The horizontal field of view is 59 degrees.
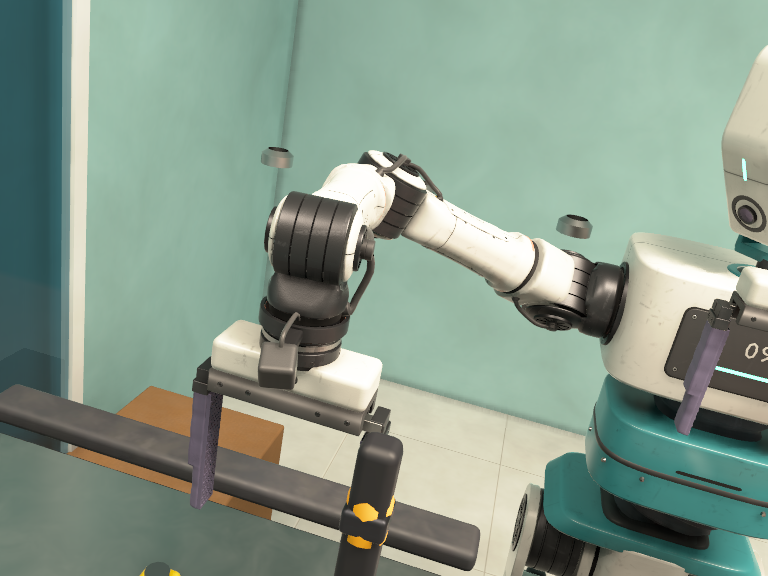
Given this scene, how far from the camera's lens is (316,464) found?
2.449m

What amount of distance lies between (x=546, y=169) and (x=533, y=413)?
106.5 centimetres

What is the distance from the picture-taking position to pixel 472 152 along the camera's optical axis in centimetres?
269.3

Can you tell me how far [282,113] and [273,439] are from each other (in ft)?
4.874

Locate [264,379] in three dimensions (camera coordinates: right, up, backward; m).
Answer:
(-0.078, -0.059, -0.443)

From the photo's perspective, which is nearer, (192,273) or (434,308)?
(192,273)

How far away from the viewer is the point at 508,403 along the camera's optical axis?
3.001m

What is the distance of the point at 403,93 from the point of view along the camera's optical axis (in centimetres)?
268.4

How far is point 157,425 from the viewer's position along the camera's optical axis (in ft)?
5.906

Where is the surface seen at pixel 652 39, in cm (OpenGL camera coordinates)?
(95.2, 88.1, -241.9)

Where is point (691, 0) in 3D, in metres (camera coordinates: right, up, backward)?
(1.060, 0.991, -2.353)

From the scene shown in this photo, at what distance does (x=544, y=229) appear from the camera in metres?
2.722

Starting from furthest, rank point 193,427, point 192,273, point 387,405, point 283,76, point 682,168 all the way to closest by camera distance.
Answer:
point 387,405
point 283,76
point 682,168
point 192,273
point 193,427

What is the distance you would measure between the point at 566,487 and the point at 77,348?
111.0cm

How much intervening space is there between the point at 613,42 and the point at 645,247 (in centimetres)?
182.7

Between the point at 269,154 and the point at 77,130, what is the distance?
0.473 meters

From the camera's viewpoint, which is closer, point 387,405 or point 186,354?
point 186,354

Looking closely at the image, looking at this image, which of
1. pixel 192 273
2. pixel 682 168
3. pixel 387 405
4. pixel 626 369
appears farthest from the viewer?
pixel 387 405

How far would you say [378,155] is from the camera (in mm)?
763

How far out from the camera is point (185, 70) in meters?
1.983

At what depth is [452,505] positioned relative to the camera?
237.1 centimetres

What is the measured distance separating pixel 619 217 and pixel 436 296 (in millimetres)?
804

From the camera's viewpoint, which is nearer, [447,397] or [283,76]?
[283,76]
